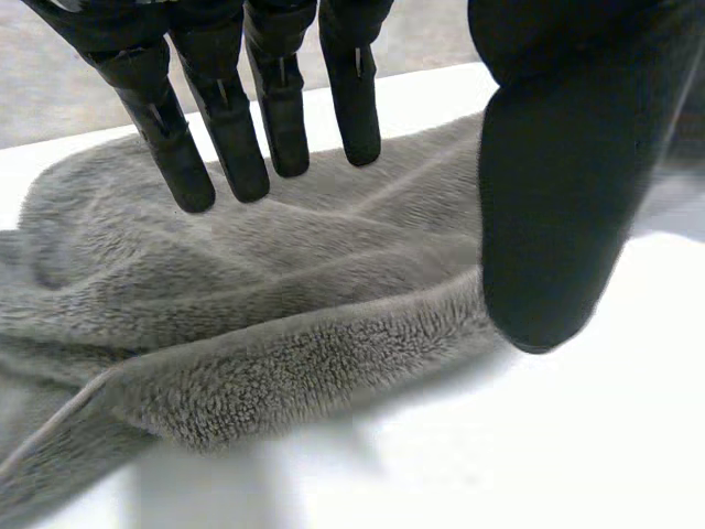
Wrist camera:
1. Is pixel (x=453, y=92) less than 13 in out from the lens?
No.
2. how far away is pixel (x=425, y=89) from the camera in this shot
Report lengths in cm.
It's 76.7 cm away.
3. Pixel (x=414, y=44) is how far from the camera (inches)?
It's about 33.3 in away.
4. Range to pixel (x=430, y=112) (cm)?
Looks like 66.7 cm.
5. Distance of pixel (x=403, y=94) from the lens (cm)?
Maybe 74.9 cm.
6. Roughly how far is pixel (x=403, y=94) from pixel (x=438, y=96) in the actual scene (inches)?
Close to 2.4 in.
